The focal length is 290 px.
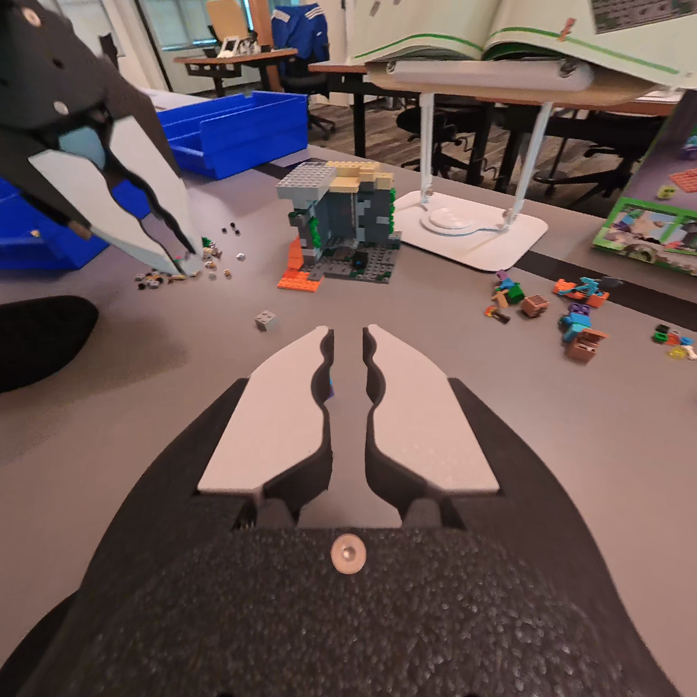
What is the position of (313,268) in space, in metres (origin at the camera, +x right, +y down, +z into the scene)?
(-0.045, -0.101, 0.368)

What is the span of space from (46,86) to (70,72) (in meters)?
0.02

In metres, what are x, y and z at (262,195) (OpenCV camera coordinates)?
(-0.162, -0.288, 0.551)

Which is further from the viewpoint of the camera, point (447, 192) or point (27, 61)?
point (447, 192)

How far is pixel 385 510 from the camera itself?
184 mm

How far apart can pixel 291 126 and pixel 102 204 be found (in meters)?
0.65

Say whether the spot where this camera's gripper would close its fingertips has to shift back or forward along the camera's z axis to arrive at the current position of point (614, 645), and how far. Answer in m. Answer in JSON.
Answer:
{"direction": "back", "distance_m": 0.101}

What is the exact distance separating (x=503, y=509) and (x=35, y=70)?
29.5 cm

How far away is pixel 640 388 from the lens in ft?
0.76

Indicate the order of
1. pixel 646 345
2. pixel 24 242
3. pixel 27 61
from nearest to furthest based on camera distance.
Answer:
pixel 27 61, pixel 646 345, pixel 24 242

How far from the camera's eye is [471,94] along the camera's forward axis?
31.3cm

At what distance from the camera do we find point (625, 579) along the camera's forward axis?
0.509 ft

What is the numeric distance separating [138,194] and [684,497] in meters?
0.74

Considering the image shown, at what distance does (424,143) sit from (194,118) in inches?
24.29

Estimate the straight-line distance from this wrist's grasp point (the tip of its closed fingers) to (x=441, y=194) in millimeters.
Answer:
475

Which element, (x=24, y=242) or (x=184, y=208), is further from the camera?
(x=24, y=242)

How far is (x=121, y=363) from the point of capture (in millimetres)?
283

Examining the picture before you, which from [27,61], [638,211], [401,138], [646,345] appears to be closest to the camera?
[27,61]

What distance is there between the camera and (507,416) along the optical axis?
0.728ft

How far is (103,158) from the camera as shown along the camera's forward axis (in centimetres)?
20.7

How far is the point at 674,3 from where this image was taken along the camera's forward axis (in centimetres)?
19.7

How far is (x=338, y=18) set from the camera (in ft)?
13.32

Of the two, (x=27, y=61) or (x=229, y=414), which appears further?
(x=27, y=61)

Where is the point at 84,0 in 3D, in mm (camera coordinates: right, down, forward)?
(-4055, -5341, 4484)

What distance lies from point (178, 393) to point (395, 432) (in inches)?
9.49

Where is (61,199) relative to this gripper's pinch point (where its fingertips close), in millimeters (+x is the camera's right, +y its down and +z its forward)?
(-174, -82, 33)

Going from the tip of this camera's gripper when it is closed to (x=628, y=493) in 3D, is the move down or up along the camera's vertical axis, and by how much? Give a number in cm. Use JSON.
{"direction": "down", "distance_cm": 9.9}
